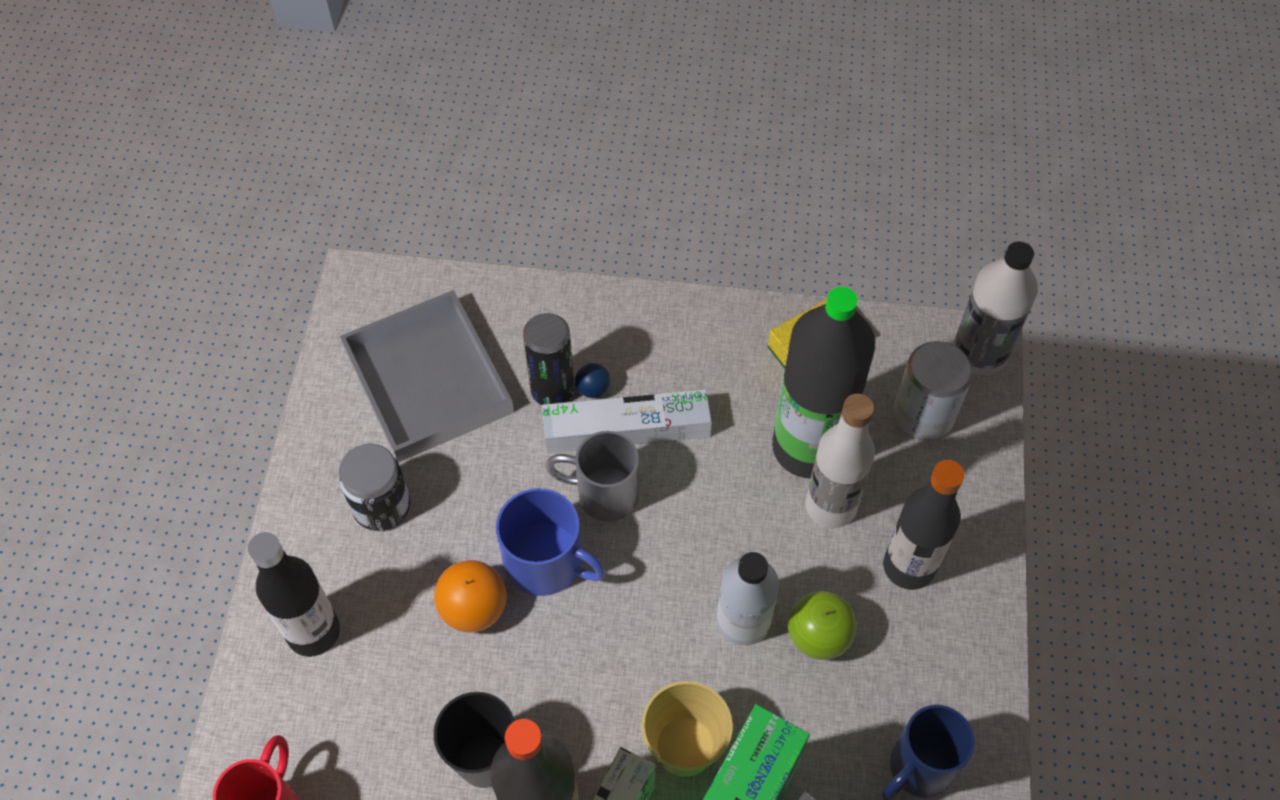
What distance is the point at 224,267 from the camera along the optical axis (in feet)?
9.394

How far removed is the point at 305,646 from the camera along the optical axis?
149.5 centimetres

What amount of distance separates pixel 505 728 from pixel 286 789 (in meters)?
0.222

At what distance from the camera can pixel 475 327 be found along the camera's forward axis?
173.2 cm

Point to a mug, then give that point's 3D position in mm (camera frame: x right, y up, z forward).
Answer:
[257, 777], at (-385, -380, 1410)

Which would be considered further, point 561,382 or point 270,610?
point 561,382

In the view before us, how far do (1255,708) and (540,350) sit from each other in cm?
156.0

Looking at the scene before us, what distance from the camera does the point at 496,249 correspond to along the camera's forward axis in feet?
9.467

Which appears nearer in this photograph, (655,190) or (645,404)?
(645,404)

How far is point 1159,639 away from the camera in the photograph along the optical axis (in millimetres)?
2471

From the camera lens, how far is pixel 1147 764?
2363mm

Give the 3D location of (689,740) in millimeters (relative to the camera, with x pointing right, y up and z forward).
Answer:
(52, -359, 1474)

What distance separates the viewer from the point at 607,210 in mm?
2935

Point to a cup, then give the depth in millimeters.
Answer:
(472, 735), 1468 millimeters

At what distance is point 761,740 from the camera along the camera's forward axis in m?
1.288

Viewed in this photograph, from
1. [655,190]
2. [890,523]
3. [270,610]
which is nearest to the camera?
[270,610]

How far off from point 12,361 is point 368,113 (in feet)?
2.953

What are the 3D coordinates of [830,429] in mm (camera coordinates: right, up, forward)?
(202, -31, 1484)

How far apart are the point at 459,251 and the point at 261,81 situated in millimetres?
658
